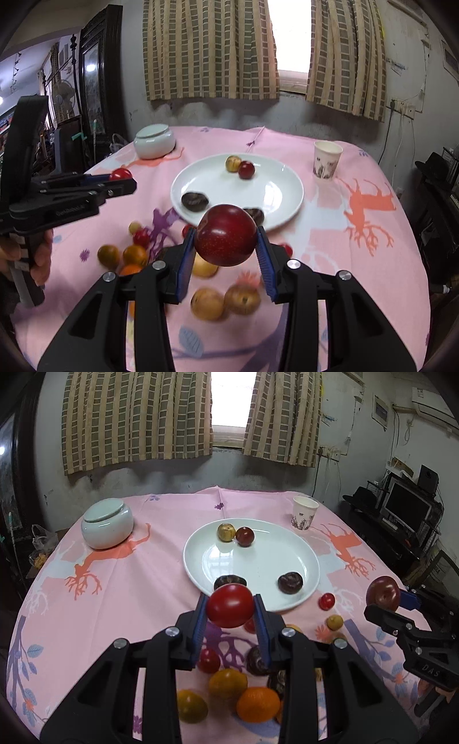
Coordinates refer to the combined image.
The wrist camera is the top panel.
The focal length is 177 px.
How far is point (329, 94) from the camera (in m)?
0.69
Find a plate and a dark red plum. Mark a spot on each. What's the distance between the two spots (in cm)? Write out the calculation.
Plate: at (217, 177), depth ≈ 40.0 cm
Dark red plum: at (225, 234), depth ≈ 9.5 cm
Difference across the image ≈ 5.1 cm
Depth difference = 40.0 − 9.5 = 30.5 cm
Straight-line distance = √(difference across the image² + depth difference²) = √(5.1² + 30.5²) = 30.9 cm
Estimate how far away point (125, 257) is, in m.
0.21
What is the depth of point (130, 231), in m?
0.26
